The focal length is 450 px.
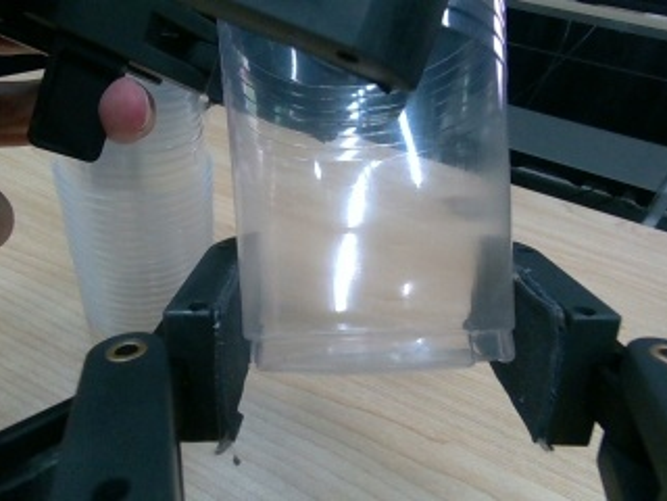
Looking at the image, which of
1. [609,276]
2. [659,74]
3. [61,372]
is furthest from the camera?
[659,74]

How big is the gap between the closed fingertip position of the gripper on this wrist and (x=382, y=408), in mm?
141

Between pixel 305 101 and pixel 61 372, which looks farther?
pixel 61 372

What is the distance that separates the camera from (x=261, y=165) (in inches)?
3.01

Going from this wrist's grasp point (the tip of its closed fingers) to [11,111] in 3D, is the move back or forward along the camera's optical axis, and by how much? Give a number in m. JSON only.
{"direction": "forward", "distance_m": 0.027}

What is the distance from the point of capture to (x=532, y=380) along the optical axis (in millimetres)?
80

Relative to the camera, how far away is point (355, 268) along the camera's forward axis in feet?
0.250

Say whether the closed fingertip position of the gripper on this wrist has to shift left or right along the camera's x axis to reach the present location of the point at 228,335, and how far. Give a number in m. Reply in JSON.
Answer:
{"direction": "left", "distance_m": 0.024}

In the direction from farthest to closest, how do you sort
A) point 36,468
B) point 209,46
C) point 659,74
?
point 659,74, point 209,46, point 36,468

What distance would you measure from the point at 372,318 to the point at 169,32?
9.5 cm

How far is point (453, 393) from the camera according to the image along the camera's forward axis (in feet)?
0.809

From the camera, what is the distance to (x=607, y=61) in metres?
1.682

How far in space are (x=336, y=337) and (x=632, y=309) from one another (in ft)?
1.123

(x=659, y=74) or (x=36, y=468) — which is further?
(x=659, y=74)

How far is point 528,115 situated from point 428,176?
1701 millimetres

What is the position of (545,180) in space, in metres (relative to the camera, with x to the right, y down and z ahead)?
(0.943, -0.312, 2.040)

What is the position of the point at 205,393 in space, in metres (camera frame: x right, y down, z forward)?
(-0.021, 0.023, 0.073)

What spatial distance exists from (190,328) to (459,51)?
2.51 inches

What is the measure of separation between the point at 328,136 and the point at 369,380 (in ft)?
0.631

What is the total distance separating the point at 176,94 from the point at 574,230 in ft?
1.256

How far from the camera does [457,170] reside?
7.8 centimetres

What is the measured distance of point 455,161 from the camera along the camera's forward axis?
78 mm

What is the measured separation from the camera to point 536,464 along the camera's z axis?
21.9 cm

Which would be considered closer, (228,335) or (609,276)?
(228,335)

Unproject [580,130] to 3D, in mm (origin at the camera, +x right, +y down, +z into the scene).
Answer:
(832, -405, 1541)

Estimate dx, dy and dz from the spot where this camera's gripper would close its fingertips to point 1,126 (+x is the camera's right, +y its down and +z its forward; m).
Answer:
(-0.112, -0.046, 0.028)

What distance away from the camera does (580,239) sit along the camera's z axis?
415 mm
